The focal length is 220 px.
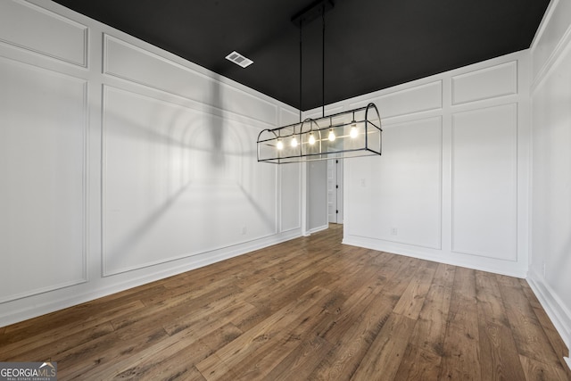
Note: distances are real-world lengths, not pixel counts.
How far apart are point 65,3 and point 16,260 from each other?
2397mm

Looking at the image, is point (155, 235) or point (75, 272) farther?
point (155, 235)

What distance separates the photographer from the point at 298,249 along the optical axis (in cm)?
399

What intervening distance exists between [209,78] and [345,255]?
3.54m

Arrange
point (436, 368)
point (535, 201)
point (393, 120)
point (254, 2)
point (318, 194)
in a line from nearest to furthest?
1. point (436, 368)
2. point (254, 2)
3. point (535, 201)
4. point (393, 120)
5. point (318, 194)

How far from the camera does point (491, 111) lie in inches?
117

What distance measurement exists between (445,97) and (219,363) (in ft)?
14.1

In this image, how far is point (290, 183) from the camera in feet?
15.5

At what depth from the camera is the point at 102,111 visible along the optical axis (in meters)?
2.28

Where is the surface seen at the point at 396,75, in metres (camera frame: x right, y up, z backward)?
(1.76, 1.82, -3.42)

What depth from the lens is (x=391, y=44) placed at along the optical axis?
2654 millimetres

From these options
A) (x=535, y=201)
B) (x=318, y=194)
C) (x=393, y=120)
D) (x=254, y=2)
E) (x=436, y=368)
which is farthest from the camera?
(x=318, y=194)

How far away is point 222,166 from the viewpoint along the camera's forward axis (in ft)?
11.2

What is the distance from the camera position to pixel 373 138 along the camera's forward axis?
3.24 meters

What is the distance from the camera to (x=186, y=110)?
117 inches

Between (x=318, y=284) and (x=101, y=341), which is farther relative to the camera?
(x=318, y=284)

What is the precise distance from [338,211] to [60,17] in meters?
6.74

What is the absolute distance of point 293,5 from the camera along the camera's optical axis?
2064mm

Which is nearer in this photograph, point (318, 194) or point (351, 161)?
point (351, 161)

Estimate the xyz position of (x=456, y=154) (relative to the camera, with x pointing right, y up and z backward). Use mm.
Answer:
(2539, 530, -3207)

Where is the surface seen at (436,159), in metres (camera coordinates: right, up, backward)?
(2.37, 0.49, -3.39)

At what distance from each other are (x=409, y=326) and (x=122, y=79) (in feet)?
12.4

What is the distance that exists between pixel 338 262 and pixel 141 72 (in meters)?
3.65
